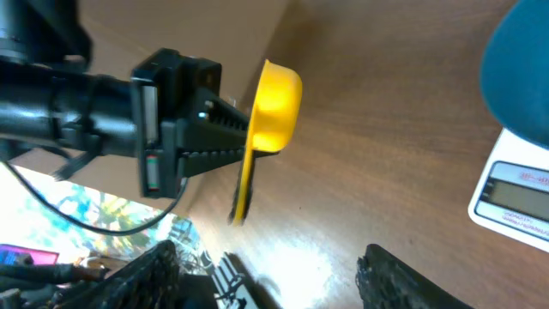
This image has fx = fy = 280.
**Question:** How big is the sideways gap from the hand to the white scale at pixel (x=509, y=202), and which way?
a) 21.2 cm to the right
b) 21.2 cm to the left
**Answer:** a

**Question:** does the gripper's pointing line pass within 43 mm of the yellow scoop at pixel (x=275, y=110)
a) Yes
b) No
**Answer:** a

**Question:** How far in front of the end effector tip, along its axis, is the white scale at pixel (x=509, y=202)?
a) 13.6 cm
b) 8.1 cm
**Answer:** a

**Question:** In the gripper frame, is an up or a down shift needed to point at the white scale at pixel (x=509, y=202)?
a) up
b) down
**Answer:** b

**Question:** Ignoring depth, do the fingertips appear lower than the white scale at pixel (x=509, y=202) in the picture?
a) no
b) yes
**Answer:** b

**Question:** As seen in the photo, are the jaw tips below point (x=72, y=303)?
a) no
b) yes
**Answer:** a

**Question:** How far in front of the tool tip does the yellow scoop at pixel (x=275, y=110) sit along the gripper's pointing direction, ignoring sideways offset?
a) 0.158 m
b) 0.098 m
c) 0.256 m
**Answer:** b

